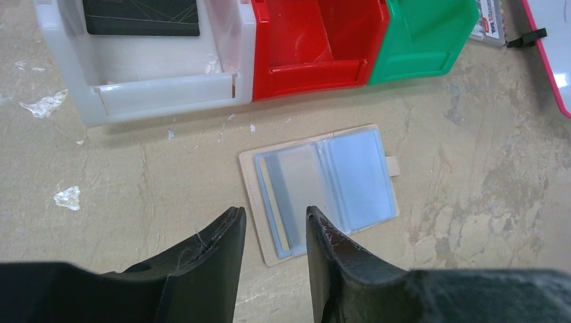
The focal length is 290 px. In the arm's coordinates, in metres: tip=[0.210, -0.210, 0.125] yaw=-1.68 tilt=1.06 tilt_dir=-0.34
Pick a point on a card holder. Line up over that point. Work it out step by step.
Card holder: at (328, 173)
Going straight down, the gripper lands at: (230, 215)
Error right in the picture ~ 0.093 m
Error up in the picture ~ 0.041 m
Picture right, in the arm's axes = (cos(yaw), sin(yaw)) = (cos(-1.68), sin(-1.68)) = (-0.109, -0.994)
Picture up, in the arm's axes = (-sin(yaw), cos(yaw)) = (0.994, -0.109)
Move = error right * picture right + error up * picture up = 0.093 * (-0.109, -0.994) + 0.041 * (0.994, -0.109) = (0.031, -0.097) m
New position = tip + move = (0.210, -0.210) + (0.031, -0.097) = (0.241, -0.307) m
Distance to move = sqrt(0.031**2 + (-0.097)**2) = 0.102 m
Lined up before moving (within 0.02 m)? 0.102 >= 0.02, so no
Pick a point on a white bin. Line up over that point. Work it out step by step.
White bin: at (129, 64)
Going straight down, the gripper lands at: (230, 215)
Error right in the picture ~ -0.089 m
Error up in the picture ~ 0.119 m
Picture right, in the arm's axes = (cos(yaw), sin(yaw)) = (cos(-1.68), sin(-1.68)) = (-0.109, -0.994)
Picture up, in the arm's axes = (-sin(yaw), cos(yaw)) = (0.994, -0.109)
Move = error right * picture right + error up * picture up = -0.089 * (-0.109, -0.994) + 0.119 * (0.994, -0.109) = (0.128, 0.075) m
New position = tip + move = (0.210, -0.210) + (0.128, 0.075) = (0.338, -0.135) m
Distance to move = sqrt(0.128**2 + 0.075**2) = 0.148 m
Lined up before moving (within 0.02 m)? 0.148 >= 0.02, so no
